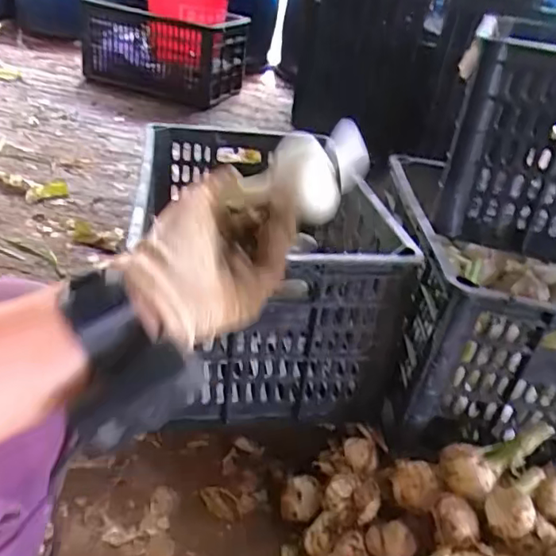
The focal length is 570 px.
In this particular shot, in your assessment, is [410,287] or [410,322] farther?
[410,322]

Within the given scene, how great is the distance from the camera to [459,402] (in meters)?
0.615

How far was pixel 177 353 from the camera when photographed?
0.292 m

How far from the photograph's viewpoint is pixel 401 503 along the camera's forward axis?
587 millimetres

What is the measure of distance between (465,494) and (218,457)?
1.056 feet

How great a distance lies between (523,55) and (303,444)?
54.2 centimetres

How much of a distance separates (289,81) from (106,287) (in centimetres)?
151.3

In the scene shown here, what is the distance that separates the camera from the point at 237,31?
1.503m

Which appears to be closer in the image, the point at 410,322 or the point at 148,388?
the point at 148,388

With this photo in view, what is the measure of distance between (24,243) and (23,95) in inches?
22.48

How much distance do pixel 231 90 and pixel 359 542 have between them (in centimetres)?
135.6

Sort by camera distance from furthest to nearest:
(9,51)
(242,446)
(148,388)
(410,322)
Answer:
(9,51)
(242,446)
(410,322)
(148,388)

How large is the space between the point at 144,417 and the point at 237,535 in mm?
436

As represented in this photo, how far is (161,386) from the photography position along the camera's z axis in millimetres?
286

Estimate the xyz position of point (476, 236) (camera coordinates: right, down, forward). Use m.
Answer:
(0.237, -0.050, 0.679)

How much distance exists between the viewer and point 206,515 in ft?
2.232

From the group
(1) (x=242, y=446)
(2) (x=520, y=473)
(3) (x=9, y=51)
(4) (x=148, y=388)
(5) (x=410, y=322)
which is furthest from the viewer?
(3) (x=9, y=51)

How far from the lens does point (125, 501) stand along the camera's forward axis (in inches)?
26.57

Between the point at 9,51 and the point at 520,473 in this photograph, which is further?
the point at 9,51

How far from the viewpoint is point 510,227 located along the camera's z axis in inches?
26.03

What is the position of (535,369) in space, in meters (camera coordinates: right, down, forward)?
(0.266, 0.095, 0.586)

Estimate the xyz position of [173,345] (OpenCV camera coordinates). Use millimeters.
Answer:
(-54, 35, 294)

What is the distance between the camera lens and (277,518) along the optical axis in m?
0.680
